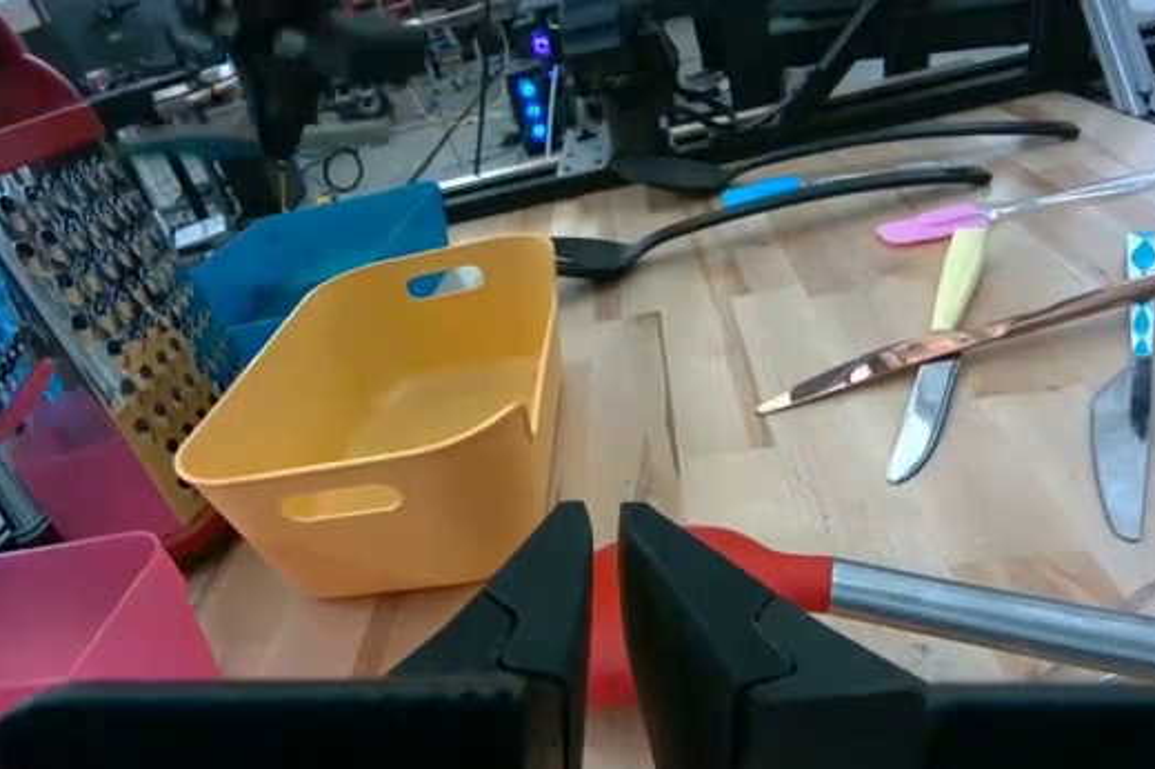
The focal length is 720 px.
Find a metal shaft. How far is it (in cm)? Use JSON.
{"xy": [1120, 643], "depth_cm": 18.0}
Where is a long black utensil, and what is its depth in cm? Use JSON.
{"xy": [671, 174], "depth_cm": 61.2}
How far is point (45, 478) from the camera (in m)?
0.34
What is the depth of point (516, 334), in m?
0.43
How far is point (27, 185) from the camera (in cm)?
30.2
